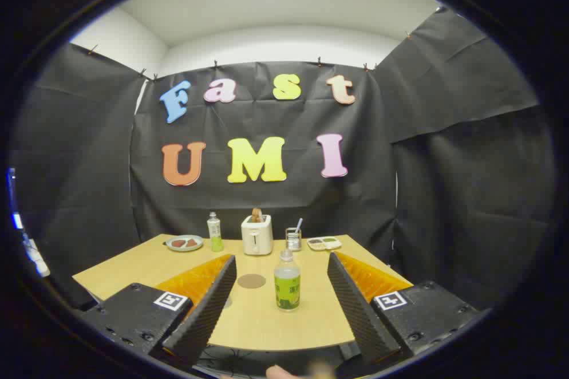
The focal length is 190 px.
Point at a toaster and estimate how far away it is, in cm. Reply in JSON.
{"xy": [256, 234], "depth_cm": 76.0}
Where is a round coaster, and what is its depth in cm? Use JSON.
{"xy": [251, 281], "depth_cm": 52.6}
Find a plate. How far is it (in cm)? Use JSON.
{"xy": [184, 243], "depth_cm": 80.3}
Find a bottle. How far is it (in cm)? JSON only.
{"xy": [287, 281], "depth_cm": 35.0}
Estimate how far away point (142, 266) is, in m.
0.485
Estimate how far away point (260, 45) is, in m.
1.136
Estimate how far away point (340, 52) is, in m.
1.144
